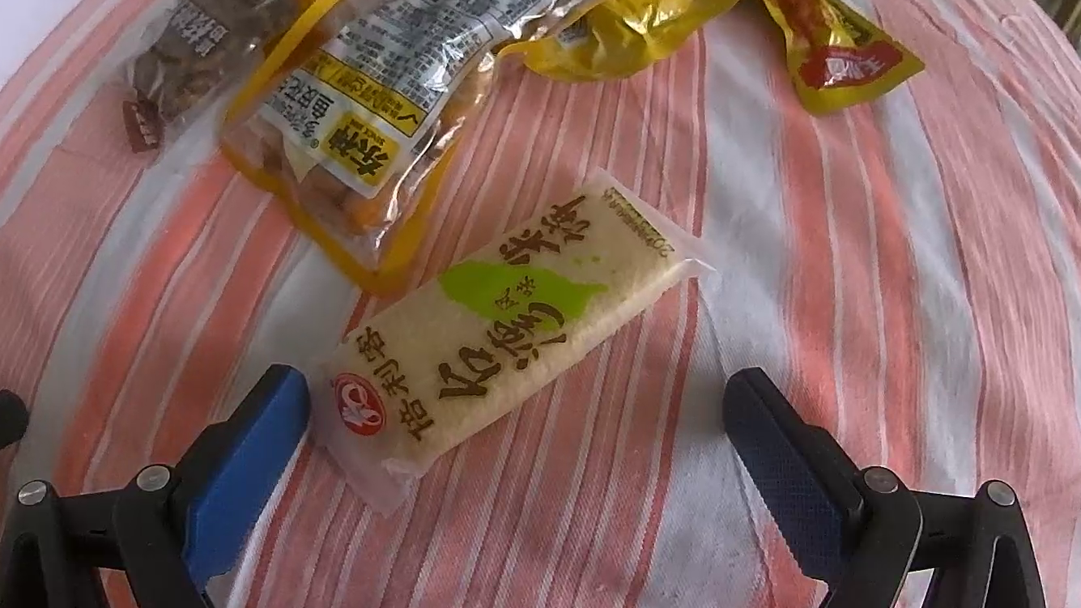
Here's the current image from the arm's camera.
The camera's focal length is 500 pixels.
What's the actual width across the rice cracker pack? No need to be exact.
Around 3 centimeters
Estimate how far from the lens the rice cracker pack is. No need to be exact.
Around 10 centimeters
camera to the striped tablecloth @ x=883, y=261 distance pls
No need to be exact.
Around 11 centimeters
